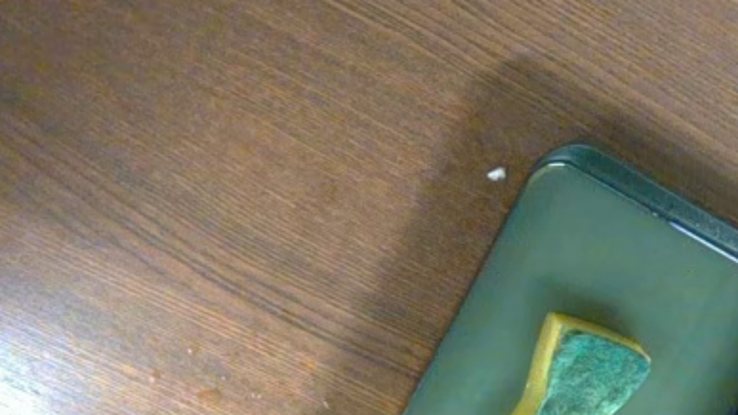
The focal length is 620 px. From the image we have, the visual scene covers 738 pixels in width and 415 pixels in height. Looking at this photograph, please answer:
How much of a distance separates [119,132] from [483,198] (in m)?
0.195

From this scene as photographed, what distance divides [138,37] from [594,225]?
261mm

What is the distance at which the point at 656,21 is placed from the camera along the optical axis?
0.329m

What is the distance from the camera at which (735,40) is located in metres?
0.327

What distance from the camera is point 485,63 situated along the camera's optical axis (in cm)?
33.4

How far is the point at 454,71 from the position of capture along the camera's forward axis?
0.335 meters

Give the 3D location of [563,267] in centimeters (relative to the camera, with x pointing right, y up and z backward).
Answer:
(10.8, -3.3, -33.2)

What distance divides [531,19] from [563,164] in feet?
0.260

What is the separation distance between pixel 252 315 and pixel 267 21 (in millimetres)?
156

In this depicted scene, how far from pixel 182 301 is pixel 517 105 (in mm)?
210

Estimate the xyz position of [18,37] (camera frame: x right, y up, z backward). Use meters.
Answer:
(-0.177, 0.086, -0.344)

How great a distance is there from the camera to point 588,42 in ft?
1.085

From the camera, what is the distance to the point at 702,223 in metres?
0.319

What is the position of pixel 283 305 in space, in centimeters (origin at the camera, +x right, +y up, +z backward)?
(-4.6, -5.4, -34.2)

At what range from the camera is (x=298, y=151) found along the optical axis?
0.339 m

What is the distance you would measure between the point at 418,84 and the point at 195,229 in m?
0.142

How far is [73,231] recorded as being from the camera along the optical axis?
34.6cm

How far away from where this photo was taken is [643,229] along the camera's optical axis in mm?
329
